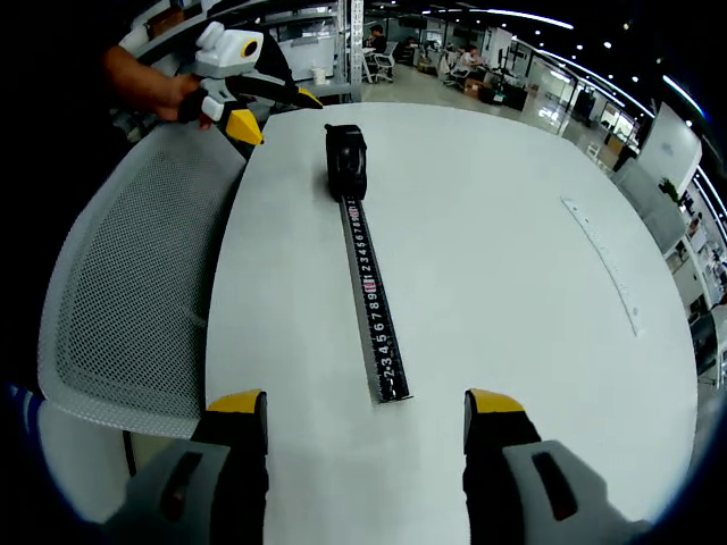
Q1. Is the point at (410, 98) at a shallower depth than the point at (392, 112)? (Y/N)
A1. N

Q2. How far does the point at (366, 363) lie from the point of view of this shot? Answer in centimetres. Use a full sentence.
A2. The camera is separated from the point at (366, 363) by 19.0 centimeters.

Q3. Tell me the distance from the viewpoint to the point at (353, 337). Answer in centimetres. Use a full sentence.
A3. The point at (353, 337) is at a depth of 20.2 centimeters.

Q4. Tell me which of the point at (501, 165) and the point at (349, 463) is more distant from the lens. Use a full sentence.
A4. Between the point at (501, 165) and the point at (349, 463), the more distant from the lens is the point at (501, 165).

